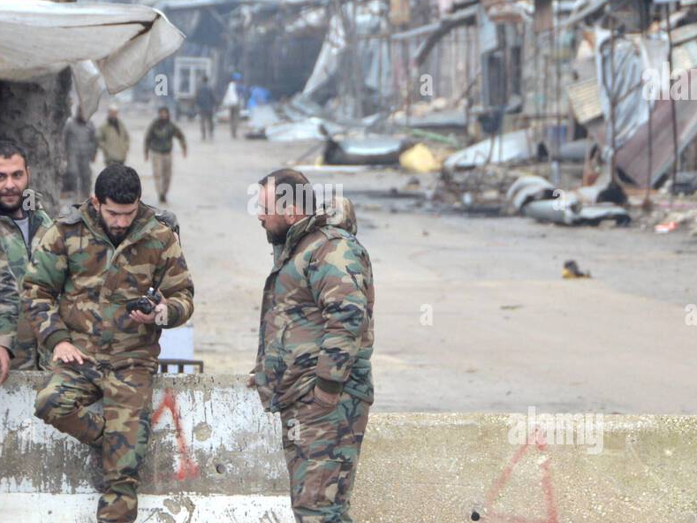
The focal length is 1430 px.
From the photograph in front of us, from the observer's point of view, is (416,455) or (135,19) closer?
(416,455)

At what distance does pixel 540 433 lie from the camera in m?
6.17

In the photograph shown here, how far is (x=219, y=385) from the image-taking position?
20.3ft

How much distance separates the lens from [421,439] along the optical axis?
621cm

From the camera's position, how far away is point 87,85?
12109 millimetres

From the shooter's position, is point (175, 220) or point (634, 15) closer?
point (175, 220)

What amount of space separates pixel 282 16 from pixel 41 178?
4096cm

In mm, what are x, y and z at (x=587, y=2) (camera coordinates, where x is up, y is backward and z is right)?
(4947, -27329, 4547)

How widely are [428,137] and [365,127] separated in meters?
4.13

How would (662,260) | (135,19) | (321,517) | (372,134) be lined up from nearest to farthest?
1. (321,517)
2. (135,19)
3. (662,260)
4. (372,134)

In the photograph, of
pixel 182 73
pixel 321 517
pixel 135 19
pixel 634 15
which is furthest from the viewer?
pixel 182 73

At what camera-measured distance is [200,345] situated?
1221 centimetres

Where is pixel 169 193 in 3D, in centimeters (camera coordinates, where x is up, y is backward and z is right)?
(127, -2636, -333)

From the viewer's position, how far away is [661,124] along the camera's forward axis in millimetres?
25178

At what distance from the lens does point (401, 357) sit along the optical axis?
1201 centimetres

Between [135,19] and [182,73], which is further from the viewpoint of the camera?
[182,73]

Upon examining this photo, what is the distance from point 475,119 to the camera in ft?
120

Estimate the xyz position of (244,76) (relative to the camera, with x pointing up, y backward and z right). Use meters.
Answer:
(7.14, -54.83, -4.02)

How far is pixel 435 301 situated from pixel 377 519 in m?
9.00

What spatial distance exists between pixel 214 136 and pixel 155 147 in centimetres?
1940

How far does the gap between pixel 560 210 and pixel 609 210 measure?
76 centimetres

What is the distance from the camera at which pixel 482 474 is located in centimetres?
616

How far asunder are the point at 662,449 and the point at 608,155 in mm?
20391
